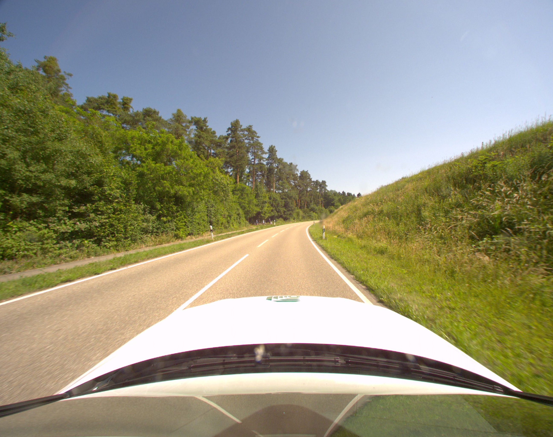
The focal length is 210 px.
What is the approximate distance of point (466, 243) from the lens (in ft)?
19.2

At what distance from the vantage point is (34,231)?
8389mm

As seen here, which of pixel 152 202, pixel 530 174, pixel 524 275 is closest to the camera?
pixel 524 275

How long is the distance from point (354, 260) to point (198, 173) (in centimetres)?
1424

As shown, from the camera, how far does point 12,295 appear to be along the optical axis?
400 centimetres

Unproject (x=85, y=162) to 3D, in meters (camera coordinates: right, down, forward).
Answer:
(-9.09, -2.51, 9.62)

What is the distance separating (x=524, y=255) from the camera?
4460mm

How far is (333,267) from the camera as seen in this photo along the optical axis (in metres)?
6.39

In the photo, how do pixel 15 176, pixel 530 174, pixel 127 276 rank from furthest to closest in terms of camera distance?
pixel 15 176
pixel 530 174
pixel 127 276

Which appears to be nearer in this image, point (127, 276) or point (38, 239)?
point (127, 276)

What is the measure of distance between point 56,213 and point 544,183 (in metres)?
19.1

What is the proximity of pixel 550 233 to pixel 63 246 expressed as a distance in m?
16.6

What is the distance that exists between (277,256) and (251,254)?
3.97 feet

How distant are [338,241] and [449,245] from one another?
6386 millimetres

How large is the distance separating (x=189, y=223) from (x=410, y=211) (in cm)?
1673

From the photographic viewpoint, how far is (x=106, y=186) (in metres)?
11.1

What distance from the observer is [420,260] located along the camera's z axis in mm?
5820

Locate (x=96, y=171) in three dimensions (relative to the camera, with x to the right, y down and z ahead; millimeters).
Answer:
(-9474, -2298, 10638)

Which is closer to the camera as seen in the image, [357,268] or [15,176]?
[357,268]

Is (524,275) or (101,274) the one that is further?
(101,274)

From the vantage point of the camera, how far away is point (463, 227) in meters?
7.03

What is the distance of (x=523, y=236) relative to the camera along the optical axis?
5034 mm

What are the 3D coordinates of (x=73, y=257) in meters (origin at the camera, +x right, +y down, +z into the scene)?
(-9.27, 1.77, 9.28)
